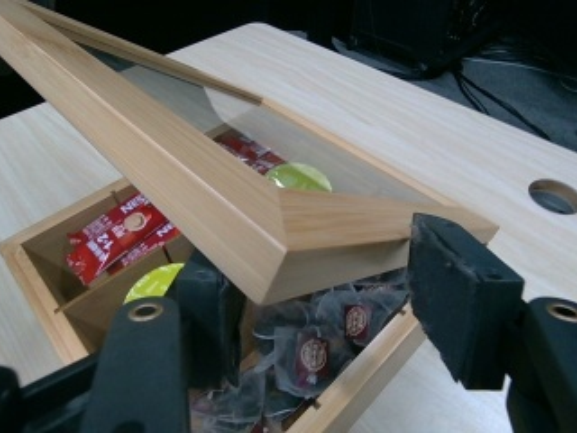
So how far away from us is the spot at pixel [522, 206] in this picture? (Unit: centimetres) Approximately 37.1 centimetres.
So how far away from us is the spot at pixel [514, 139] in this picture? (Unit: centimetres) Approximately 44.3 centimetres.
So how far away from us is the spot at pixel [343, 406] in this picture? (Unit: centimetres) Approximately 18.6 centimetres.
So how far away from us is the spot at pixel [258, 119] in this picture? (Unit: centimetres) Approximately 33.6 centimetres.
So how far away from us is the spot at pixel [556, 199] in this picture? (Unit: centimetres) Approximately 38.6 centimetres.
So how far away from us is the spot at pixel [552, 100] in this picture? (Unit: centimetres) Approximately 164.1 centimetres.
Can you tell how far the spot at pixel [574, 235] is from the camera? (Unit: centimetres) Approximately 34.6 centimetres.
